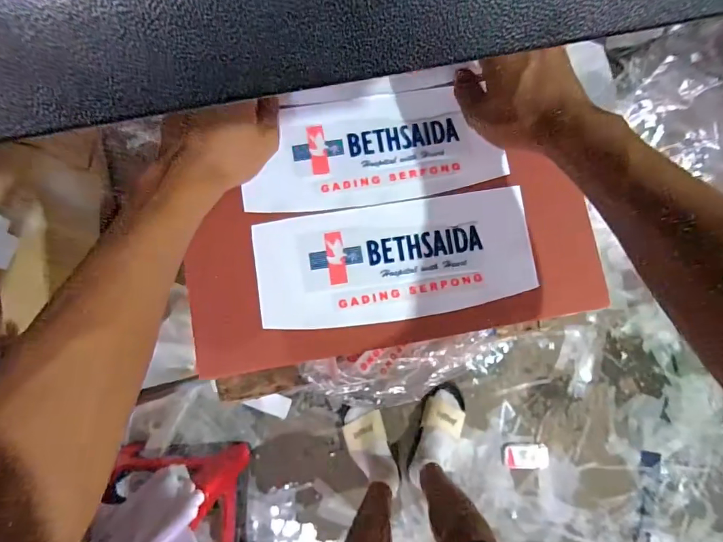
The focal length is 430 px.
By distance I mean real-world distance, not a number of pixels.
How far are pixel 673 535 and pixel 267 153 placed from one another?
1403mm

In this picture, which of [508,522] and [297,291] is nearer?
[297,291]

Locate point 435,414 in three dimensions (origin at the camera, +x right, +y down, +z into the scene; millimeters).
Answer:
(194, 377, 1134)

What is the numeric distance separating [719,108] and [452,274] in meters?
1.241

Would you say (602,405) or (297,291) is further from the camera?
(602,405)

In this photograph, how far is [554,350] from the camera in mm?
1207

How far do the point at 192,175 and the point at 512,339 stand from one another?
106.0cm

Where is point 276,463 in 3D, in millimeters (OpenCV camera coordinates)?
(-230, 522, 1169)

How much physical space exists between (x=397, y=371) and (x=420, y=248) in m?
0.146

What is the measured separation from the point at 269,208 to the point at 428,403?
35.40 inches

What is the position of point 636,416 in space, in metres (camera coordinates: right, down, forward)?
(0.750, 0.395, 1.176)

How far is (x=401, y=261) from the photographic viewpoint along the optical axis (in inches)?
15.81

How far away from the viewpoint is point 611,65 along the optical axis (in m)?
1.292

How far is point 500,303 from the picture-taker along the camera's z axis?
0.406 metres

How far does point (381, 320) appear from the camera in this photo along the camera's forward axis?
396 mm

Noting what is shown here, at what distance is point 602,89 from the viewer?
1.358 m

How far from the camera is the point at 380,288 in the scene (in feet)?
1.305

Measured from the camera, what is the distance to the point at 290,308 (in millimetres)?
392

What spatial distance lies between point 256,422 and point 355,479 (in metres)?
0.303

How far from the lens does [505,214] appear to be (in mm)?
408
